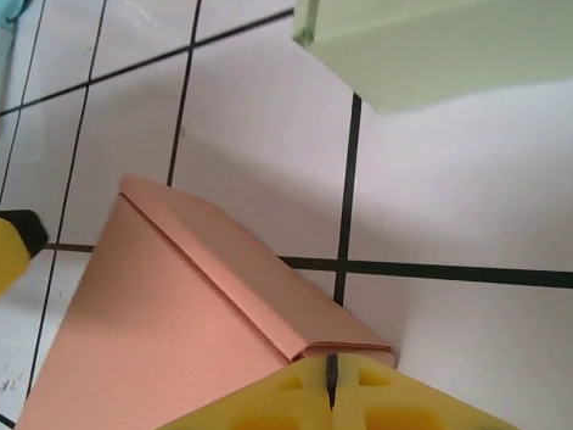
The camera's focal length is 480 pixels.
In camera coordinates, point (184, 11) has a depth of 244 mm.
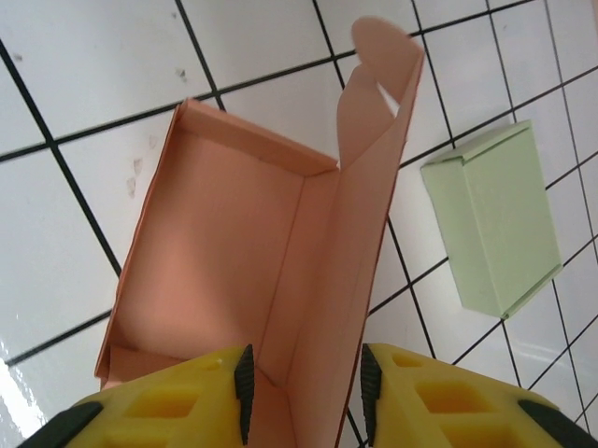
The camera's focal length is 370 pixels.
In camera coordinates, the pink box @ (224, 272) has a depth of 243 mm.
